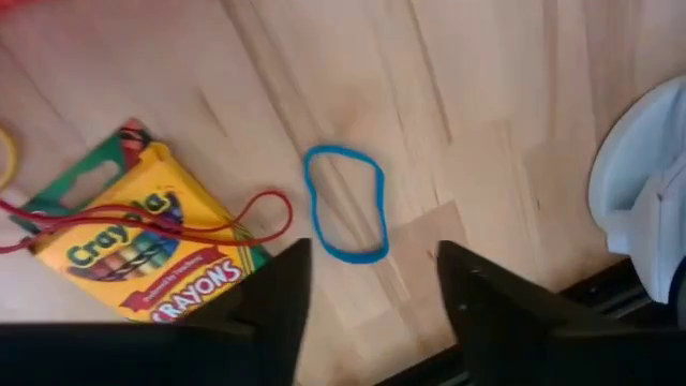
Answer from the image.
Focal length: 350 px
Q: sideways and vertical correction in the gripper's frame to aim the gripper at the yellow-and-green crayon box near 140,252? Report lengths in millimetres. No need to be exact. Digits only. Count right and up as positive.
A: -101, -23
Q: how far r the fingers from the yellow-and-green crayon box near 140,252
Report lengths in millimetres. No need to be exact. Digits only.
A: 111
